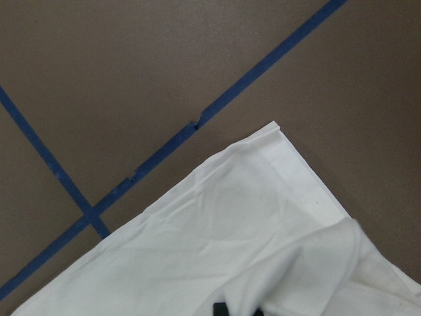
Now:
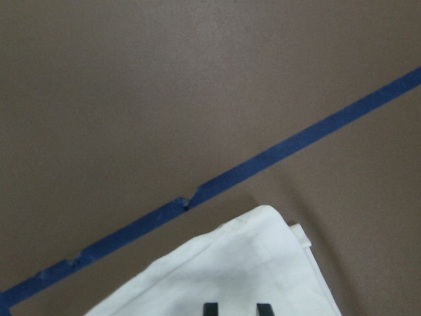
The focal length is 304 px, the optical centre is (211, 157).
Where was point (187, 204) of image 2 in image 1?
[196, 124]
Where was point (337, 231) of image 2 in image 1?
[303, 119]
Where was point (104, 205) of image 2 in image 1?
[143, 138]
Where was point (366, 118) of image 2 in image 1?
[309, 36]
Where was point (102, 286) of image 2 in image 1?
[153, 190]
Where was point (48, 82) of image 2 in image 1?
[91, 69]
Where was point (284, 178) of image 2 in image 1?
[258, 92]
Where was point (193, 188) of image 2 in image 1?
[198, 114]
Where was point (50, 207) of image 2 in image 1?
[110, 147]
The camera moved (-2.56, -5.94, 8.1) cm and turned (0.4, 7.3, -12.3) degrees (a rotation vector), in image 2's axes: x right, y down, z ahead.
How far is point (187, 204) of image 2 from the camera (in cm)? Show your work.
Same point in image 1: (196, 124)
Lens distortion: small
With the camera's turn undone = (196, 124) rotated by (-0.4, -7.3, 12.3) degrees = (164, 119)
Shift in y = 119 - 204 = -85 px
Pixels from centre = 119 - 157 = -38 px
Depth = (focal length × move down - pixels from centre × move ahead) / shift = (304 × (-5.94) - (-38) × 8.1) / (-85) = (-1805.76 - (-307.8)) / (-85) = -1497.96 / (-85) = 17.6 cm
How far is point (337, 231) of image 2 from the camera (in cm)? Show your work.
Same point in image 1: (303, 119)
Lens distortion: small
With the camera's turn undone = (303, 119) rotated by (-0.4, -7.3, 12.3) degrees = (268, 138)
Shift in y = 138 - 231 = -93 px
Pixels from centre = 138 - 157 = -19 px
Depth = (focal length × move down - pixels from centre × move ahead) / shift = (304 × (-5.94) - (-19) × 8.1) / (-93) = (-1805.76 - (-153.9)) / (-93) = -1651.86 / (-93) = 17.8 cm
